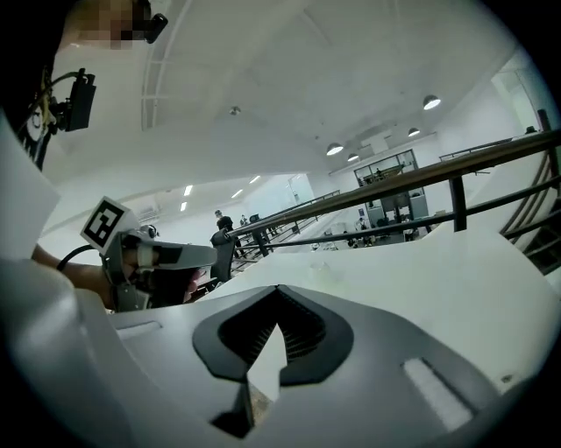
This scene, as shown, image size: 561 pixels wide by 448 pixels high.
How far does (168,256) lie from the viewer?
0.430 feet

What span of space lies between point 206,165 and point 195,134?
72.6cm

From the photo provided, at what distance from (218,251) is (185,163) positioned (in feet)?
6.389

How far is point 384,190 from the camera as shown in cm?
50.0

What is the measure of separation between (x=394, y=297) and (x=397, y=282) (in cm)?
6.3

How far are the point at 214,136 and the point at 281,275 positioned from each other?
3.173 meters

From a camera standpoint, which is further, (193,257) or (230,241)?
(230,241)

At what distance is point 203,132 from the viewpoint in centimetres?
227.7

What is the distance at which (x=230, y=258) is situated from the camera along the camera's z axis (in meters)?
1.337

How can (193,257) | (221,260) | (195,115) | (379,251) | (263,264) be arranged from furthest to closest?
1. (195,115)
2. (221,260)
3. (263,264)
4. (379,251)
5. (193,257)

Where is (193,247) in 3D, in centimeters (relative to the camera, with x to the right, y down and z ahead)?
(-11.3, 3.3, 15.3)

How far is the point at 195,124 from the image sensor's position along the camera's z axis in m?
2.113

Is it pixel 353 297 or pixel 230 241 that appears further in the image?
pixel 230 241

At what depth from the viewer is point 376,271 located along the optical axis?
367 mm

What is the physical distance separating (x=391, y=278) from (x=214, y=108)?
349.6cm

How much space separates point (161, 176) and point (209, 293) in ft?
7.978

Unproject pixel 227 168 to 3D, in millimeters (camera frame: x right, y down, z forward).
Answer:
(-1200, -1221, 2780)

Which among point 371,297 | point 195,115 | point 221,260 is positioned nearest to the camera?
point 371,297

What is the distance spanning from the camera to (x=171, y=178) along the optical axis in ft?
6.448

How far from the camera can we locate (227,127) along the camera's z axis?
262.1cm

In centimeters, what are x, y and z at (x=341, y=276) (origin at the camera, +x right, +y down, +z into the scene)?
(21.6, 19.5, 42.4)

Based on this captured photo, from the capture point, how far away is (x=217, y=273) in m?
1.377

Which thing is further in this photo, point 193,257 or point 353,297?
point 353,297
